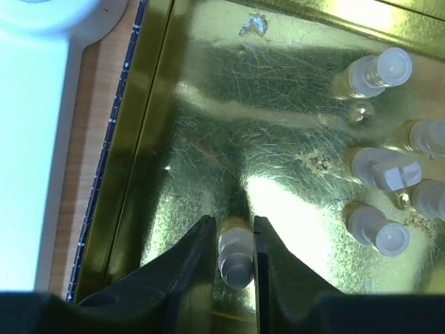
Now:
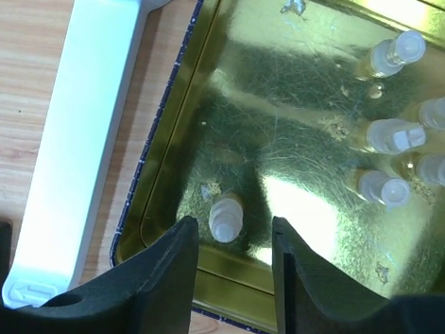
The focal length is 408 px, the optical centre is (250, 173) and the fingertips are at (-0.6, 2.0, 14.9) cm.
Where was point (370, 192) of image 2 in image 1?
[363, 234]
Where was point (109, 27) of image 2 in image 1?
[31, 72]
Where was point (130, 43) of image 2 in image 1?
[63, 87]
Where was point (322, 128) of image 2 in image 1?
[300, 164]
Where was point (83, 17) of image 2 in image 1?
out of view
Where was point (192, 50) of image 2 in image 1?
[138, 83]
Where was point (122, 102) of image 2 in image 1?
[63, 155]
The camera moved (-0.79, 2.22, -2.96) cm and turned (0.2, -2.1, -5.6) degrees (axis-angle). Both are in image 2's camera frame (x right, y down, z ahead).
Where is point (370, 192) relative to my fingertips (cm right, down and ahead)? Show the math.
Same point in image 1: (363, 234)
Lens distortion: small
With the camera's turn undone = (363, 234) rotated by (-0.2, 2.1, 5.6) degrees = (373, 248)
Parallax in y = 248 − 192 = 56 px
Pixels from centre = 248 − 173 = 75 px
Depth = (focal length × move down − pixels from centre × move ahead) / parallax = (408 × 2.22 − 75 × (-2.96)) / 56 = (905.76 − (-222)) / 56 = 1127.76 / 56 = 20.1 cm
Right of the camera = (x − centre x) × depth / focal length = (370 − 250) × 20.1 / 408 = 5.9 cm
Down from the camera = (y − centre y) × depth / focal length = (192 − 173) × 20.1 / 408 = 0.9 cm
Offset = (right, down, depth) − fingertips = (5.9, 0.9, 20.1) − (-0.6, 2.0, 14.9) = (6.5, -1.1, 5.2) cm
Between the fingers? no
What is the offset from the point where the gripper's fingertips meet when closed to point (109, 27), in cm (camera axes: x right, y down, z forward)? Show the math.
Same point in image 1: (31, 72)
Lens distortion: small
With the camera's turn undone = (31, 72) rotated by (-0.2, 2.1, 5.6) degrees = (61, 56)
Parallax in x = 61 − 109 = -48 px
Pixels from centre = 61 − 250 = -189 px
Depth = (focal length × move right − pixels from centre × move ahead) / parallax = (408 × (-0.79) − (-189) × (-2.96)) / (-48) = (-322.32 − 559.44) / (-48) = -881.76 / (-48) = 18.4 cm
Right of the camera = (x − centre x) × depth / focal length = (109 − 250) × 18.4 / 408 = -6.4 cm
Down from the camera = (y − centre y) × depth / focal length = (27 − 173) × 18.4 / 408 = -6.6 cm
Offset = (right, down, depth) − fingertips = (-6.4, -6.6, 18.4) − (-0.6, 2.0, 14.9) = (-5.8, -8.6, 3.5) cm
Between the fingers? no
